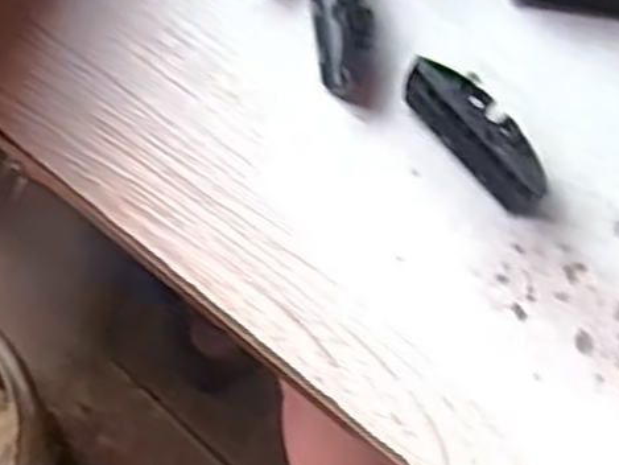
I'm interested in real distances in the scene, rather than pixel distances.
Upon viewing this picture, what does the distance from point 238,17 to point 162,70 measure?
3.9 cm

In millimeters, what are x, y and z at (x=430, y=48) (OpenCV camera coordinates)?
(50, -76, 398)

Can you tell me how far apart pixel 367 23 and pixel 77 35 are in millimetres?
119

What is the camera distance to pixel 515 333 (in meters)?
0.371

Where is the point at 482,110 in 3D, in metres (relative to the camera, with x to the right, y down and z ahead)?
(0.068, -0.048, 0.381)

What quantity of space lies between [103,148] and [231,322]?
8.4 centimetres

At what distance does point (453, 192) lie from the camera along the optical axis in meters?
0.386

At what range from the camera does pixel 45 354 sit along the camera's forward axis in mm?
1123

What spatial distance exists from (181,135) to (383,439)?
138mm

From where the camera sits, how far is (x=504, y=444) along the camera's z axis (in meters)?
0.357

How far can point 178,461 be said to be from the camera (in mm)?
1124

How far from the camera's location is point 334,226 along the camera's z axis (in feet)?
1.245

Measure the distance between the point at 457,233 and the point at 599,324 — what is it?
2.47 inches

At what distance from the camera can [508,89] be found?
1.298 feet

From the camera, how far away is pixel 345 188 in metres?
0.384

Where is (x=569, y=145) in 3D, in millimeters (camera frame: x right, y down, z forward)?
(105, -35, 391)

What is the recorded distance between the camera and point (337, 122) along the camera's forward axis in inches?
15.43

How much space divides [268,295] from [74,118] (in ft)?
0.341
